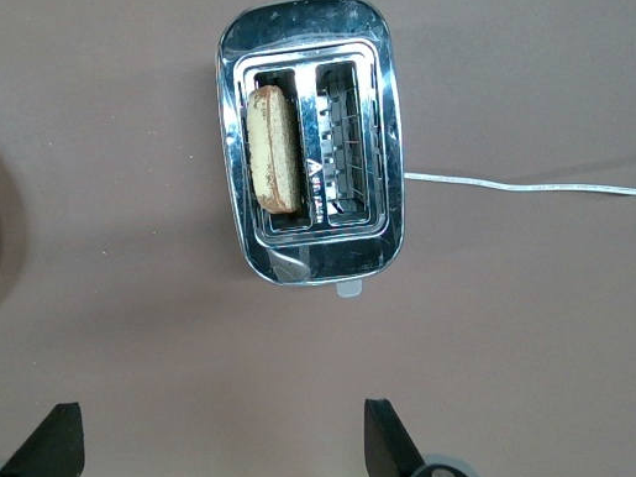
Q1. relative position of the toaster wrt fingertips in gripper coords
Answer in m. Positive means right and down and forward.
A1. 0.061, -0.111, 0.265

Q2. How far away is the toast from the hand's fingertips in m?
A2. 0.268

